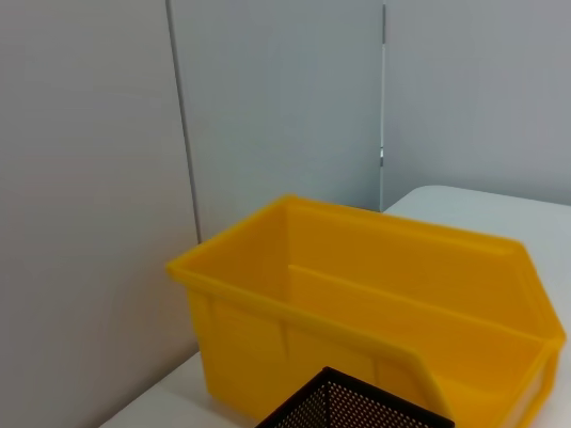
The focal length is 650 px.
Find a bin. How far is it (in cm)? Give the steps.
Pixel: (434, 314)
Endpoints: (191, 250), (547, 395)
Size in the image = √((547 − 191)² + (395 − 250)²) = 384 px
True size ≈ 25.1 cm
Distance = focal length × true size ÷ size in the image = 650 × 25.1 ÷ 384 = 42.5 cm
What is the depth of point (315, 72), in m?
0.669
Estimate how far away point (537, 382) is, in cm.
40.4
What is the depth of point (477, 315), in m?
0.446
